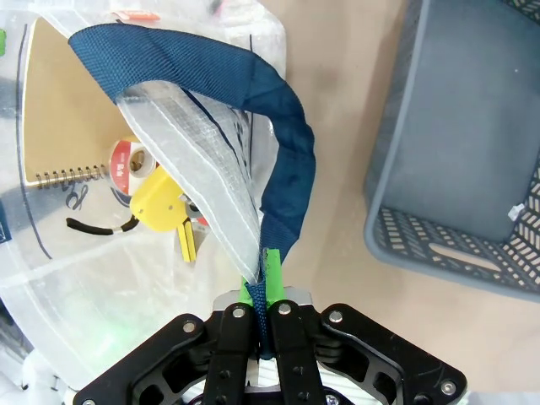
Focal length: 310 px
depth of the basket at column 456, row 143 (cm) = 29
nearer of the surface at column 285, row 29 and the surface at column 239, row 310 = surface at column 239, row 310
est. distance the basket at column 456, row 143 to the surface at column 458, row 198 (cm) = 6
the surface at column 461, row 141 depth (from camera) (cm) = 29
